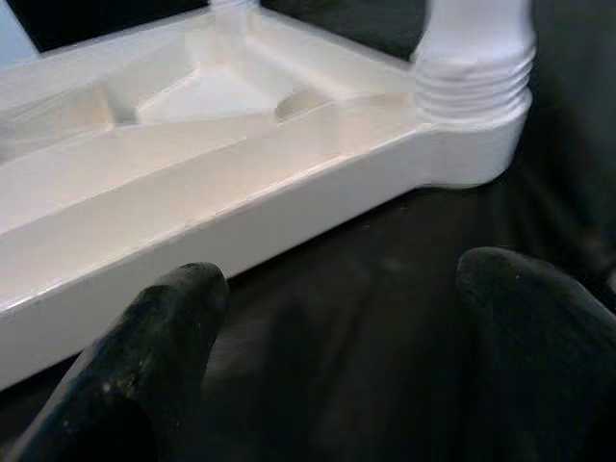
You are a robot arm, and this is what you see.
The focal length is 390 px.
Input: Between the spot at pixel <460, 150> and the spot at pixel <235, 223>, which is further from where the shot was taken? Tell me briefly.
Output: The spot at pixel <460, 150> is further.
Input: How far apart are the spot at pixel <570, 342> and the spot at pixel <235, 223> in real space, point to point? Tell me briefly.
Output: About 4.4 inches, straight-line.
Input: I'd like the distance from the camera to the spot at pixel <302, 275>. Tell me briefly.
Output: That's 6.4 inches.
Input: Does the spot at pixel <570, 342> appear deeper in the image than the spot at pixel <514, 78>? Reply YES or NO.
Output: NO
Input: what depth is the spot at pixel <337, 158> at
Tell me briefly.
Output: About 6.2 inches.
